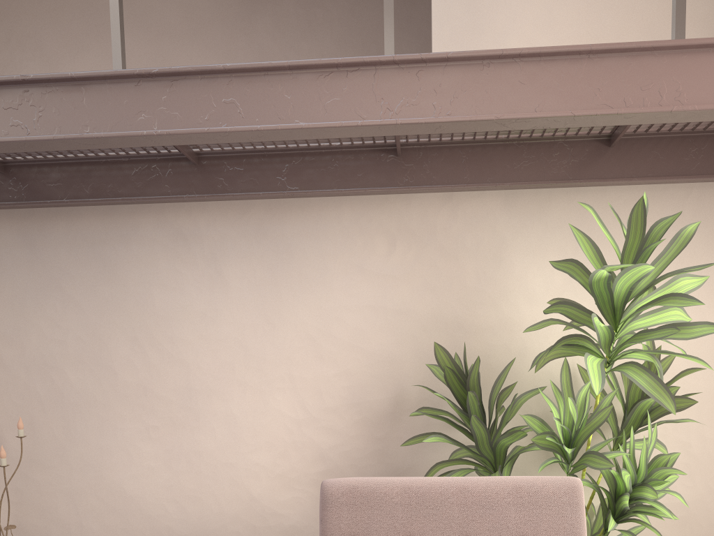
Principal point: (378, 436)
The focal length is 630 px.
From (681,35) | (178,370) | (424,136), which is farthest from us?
(178,370)

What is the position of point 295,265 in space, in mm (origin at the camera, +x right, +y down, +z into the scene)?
(-360, -743, 2739)

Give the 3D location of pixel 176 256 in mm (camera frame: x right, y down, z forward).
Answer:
(-888, -792, 2774)

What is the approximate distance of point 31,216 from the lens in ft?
9.19

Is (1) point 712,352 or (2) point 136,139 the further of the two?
(1) point 712,352

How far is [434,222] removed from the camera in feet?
8.81

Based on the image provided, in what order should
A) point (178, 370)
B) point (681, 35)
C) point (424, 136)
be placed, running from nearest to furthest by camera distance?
point (681, 35) → point (424, 136) → point (178, 370)

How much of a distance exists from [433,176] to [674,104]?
997 mm

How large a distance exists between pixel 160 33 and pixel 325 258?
118 inches

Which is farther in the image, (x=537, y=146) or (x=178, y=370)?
(x=178, y=370)

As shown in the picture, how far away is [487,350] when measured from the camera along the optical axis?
8.91 feet

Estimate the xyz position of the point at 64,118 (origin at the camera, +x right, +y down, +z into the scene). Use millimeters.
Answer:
(-1016, -1029, 2047)

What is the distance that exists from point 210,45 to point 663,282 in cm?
365

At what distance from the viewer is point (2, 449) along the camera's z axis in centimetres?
269

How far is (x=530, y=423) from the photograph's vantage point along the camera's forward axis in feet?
6.84

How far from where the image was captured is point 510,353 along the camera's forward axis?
2.71m

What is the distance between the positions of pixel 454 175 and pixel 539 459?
1254mm

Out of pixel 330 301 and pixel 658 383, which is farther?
pixel 330 301

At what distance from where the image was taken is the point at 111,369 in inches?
112

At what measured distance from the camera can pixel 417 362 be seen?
2.74 metres

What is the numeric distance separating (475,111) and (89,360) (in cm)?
194

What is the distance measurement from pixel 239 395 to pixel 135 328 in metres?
0.55

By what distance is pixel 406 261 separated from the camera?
271cm
